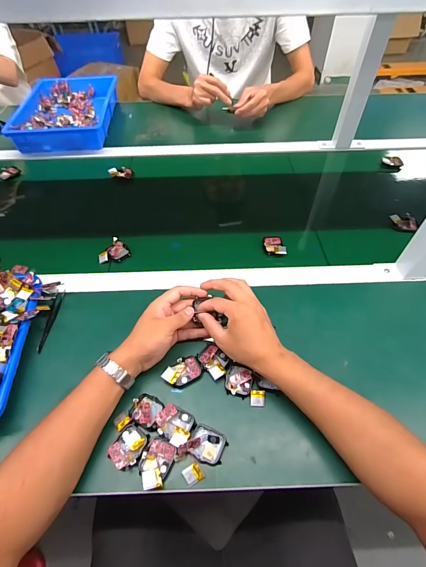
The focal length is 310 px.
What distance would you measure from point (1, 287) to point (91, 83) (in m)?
0.78

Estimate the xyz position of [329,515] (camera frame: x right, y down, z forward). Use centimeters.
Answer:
(21.0, 41.7, 55.6)

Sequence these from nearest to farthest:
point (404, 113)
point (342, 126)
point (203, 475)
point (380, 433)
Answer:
point (380, 433)
point (203, 475)
point (342, 126)
point (404, 113)

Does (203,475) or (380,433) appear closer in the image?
(380,433)

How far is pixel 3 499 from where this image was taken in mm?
304

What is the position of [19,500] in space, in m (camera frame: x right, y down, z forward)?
(-0.192, 0.216, 0.307)

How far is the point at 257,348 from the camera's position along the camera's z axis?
0.40 m

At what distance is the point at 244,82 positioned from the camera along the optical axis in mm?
1034

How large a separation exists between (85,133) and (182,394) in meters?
0.70

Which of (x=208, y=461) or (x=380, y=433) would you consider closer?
(x=380, y=433)

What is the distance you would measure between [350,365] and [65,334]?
0.45 metres

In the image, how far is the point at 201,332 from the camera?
0.47 m

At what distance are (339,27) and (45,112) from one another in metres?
2.17

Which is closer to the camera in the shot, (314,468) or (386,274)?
(314,468)

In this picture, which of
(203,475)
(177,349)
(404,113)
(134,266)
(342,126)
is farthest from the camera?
(404,113)

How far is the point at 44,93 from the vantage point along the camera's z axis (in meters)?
0.93

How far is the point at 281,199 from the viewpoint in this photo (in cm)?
109.0

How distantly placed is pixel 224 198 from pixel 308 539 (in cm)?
103.6

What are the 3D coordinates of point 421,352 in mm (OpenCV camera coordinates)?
(310, 103, 460)

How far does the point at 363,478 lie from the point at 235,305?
239 millimetres

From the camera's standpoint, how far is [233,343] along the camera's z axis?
404 millimetres

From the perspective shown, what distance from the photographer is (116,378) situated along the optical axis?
393 mm

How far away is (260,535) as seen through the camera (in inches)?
22.15
